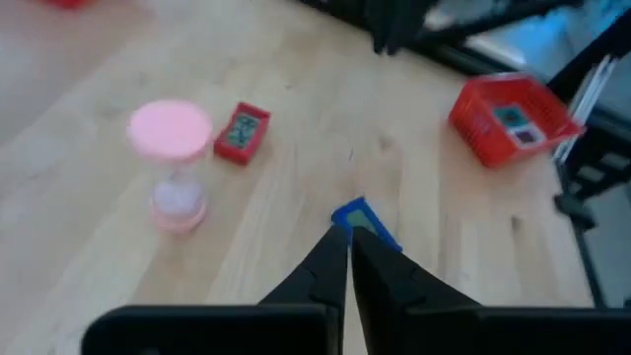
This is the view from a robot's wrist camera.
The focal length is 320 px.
(1) Is the width of the red digital clock near column 238, row 142 above 2cm? Return a boolean.
Solution: True
(2) Which sits closer to the camera, the pink sand timer near column 170, row 128 or the red digital clock near column 238, row 142, in this frame?
Solution: The pink sand timer.
